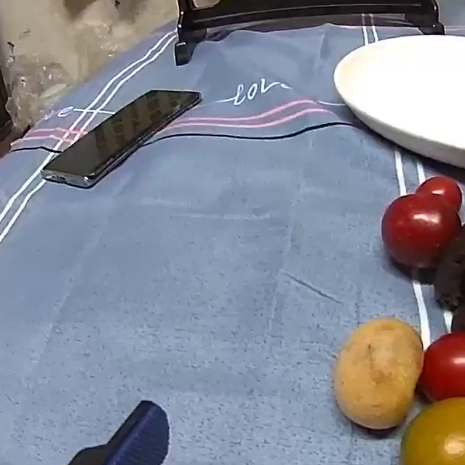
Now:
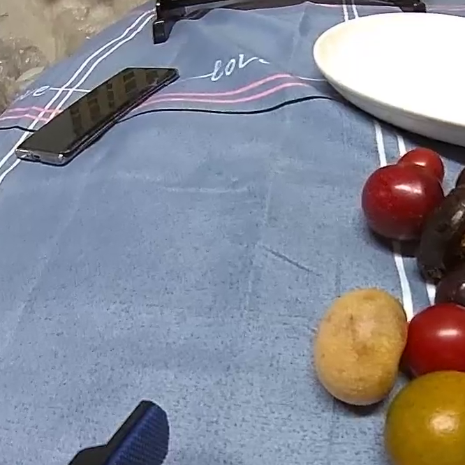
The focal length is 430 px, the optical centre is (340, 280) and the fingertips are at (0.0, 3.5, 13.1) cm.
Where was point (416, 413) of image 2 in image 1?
[430, 437]
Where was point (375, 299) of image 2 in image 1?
[392, 330]
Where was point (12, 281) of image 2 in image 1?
[39, 302]
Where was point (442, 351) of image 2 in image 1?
[457, 378]
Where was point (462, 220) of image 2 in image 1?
out of view
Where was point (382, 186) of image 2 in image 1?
[401, 216]
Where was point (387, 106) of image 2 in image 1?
[407, 134]
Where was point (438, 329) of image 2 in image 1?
[454, 357]
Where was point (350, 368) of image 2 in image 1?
[368, 395]
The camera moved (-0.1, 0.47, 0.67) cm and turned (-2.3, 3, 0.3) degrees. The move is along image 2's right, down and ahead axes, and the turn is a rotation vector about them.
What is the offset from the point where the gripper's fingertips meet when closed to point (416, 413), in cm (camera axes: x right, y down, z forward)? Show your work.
Same point in image 1: (430, 437)
Lens distortion: too large to triangulate
Depth by eye ≈ 12.2 cm
Right of the camera ≈ 2.2 cm
Down from the camera ≈ 4.0 cm
From the fingertips = (right, down, depth) - fingertips = (2.2, 4.0, 12.2) - (0.0, 3.5, 13.1) = (2.2, 0.5, -0.9) cm
Between the fingers? maybe
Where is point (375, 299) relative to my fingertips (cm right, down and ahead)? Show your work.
Same point in image 1: (392, 330)
Lens distortion: small
Corrected for the turn = (392, 330) rotated by (2.3, -3, -0.3) degrees = (369, 312)
Parallax in y = 312 - 299 = 13 px
Pixels from centre = 312 - 280 = 32 px
Depth = (focal length · move down - pixels from centre · move ahead) / parallax = (430 · 0.47 - 32 · 0.67) / 13 = (202.1 - 21.44) / 13 = 180.66 / 13 = 13.9 cm
Right of the camera = (x - centre x) · depth / focal length = (375 - 340) · 13.9 / 430 = 1.1 cm
Down from the camera = (y - centre y) · depth / focal length = (299 - 280) · 13.9 / 430 = 0.6 cm
From the fingertips = (right, down, depth) - fingertips = (1.1, 0.6, 13.9) - (0.0, 3.5, 13.1) = (1.1, -2.9, 0.8) cm
Between the fingers? no
